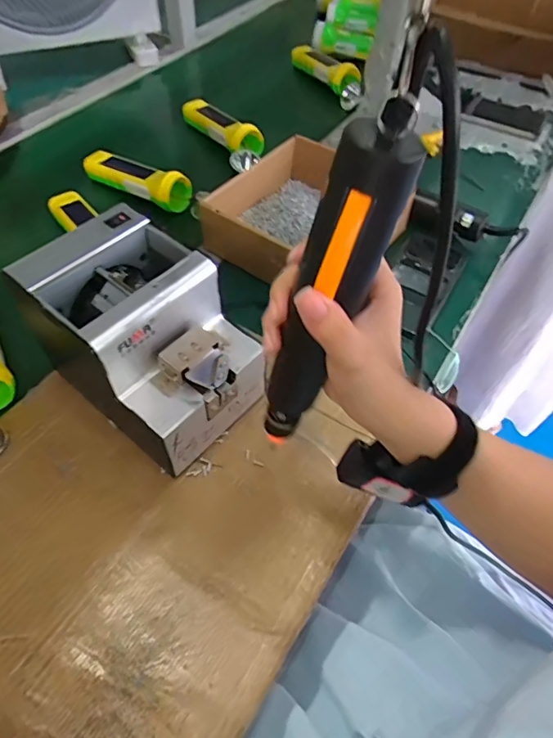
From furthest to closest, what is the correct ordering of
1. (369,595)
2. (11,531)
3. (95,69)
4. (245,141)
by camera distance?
1. (95,69)
2. (245,141)
3. (369,595)
4. (11,531)

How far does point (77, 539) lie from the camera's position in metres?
0.411

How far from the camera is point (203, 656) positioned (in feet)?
1.183

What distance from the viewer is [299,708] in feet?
1.302

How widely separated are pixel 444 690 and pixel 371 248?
0.354 metres

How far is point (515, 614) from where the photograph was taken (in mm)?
449

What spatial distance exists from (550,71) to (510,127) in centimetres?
18.1

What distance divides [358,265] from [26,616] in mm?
360

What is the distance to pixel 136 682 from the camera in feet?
1.149

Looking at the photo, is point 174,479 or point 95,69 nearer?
point 174,479

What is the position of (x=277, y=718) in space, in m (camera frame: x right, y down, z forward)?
(0.001, 0.283, 0.394)

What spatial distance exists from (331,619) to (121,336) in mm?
328

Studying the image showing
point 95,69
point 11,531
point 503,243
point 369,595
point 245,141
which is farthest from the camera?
point 95,69

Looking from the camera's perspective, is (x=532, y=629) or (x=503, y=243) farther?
(x=503, y=243)

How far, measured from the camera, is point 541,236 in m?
0.820

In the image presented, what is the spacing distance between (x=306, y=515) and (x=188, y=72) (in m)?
0.969

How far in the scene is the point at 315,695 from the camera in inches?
15.88

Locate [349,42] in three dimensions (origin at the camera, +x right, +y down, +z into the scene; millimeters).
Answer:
(144, -645, 960)

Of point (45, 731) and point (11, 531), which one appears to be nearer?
point (45, 731)

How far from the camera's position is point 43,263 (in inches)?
15.73

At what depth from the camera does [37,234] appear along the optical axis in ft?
2.845

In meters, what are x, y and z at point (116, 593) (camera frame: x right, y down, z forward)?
(-0.126, 0.178, 0.385)

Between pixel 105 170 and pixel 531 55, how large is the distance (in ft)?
2.601
